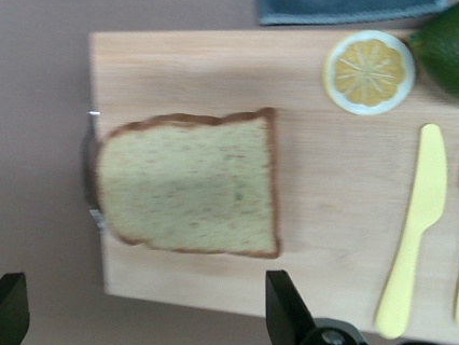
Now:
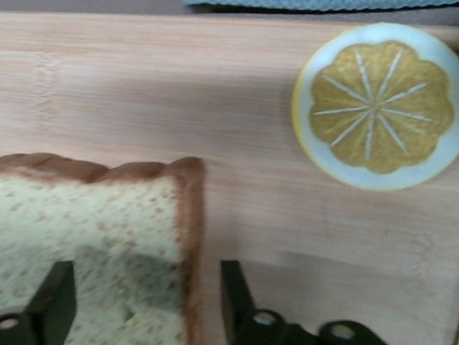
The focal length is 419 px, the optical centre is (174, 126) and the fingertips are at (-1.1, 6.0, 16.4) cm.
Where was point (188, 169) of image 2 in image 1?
[270, 113]
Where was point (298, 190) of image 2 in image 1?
[328, 119]
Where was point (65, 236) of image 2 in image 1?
[199, 157]
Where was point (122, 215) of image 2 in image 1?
[234, 141]
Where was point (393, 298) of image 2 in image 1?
[379, 171]
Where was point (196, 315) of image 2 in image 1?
[275, 193]
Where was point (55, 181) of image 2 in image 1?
[193, 126]
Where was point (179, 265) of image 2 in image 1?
[268, 164]
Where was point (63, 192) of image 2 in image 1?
[198, 132]
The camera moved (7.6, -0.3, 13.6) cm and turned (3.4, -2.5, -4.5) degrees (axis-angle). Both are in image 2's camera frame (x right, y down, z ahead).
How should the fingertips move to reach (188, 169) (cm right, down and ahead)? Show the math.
Match in image 1: (270, 113)
Lens distortion: small
With the camera's turn undone = (270, 113) rotated by (-3.4, 2.5, 4.5) degrees = (289, 146)
Shift in x = 289 − 188 = 101 px
Pixels from centre = 289 − 174 = 115 px
Depth = (focal length × move right − pixels from centre × move ahead) ÷ shift = (419 × 7.6 − 115 × 13.6) ÷ 101 = (3184.4 − 1564) ÷ 101 = 1620.4 ÷ 101 = 16.0 cm
Right of the camera = (x − centre x) × depth ÷ focal length = (188 − 174) × 16.0 ÷ 419 = 0.5 cm
Down from the camera = (y − centre y) × depth ÷ focal length = (169 − 126) × 16.0 ÷ 419 = 1.6 cm
From the fingertips = (right, down, depth) − fingertips = (0.5, 1.6, 16.0) − (-1.1, 6.0, 16.4) = (1.6, -4.4, -0.4) cm
Is that point where the fingertips would close? no
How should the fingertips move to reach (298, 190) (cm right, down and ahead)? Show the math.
Match in image 1: (328, 119)
Lens distortion: small
With the camera's turn undone = (328, 119) rotated by (-3.4, 2.5, 4.5) degrees = (348, 157)
Shift in x = 348 − 298 = 50 px
Pixels from centre = 348 − 174 = 174 px
Depth = (focal length × move right − pixels from centre × move ahead) ÷ shift = (419 × 7.6 − 174 × 13.6) ÷ 50 = (3184.4 − 2366.4) ÷ 50 = 818 ÷ 50 = 16.4 cm
Right of the camera = (x − centre x) × depth ÷ focal length = (298 − 174) × 16.4 ÷ 419 = 4.9 cm
Down from the camera = (y − centre y) × depth ÷ focal length = (190 − 126) × 16.4 ÷ 419 = 2.5 cm
From the fingertips = (right, down, depth) − fingertips = (4.9, 2.5, 16.4) − (-1.1, 6.0, 16.4) = (6.0, -3.5, 0.0) cm
Is that point where the fingertips would close? no
